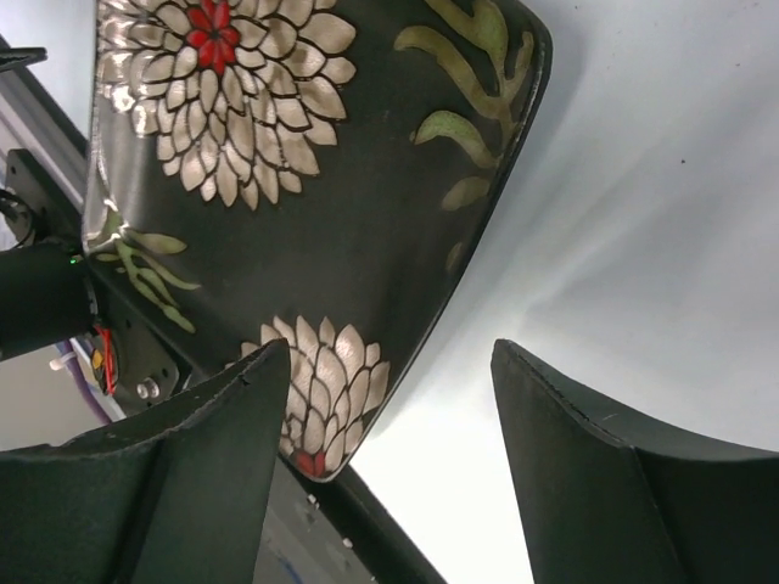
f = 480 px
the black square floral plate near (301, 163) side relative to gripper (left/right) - left
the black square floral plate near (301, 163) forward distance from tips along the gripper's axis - 0.07 metres
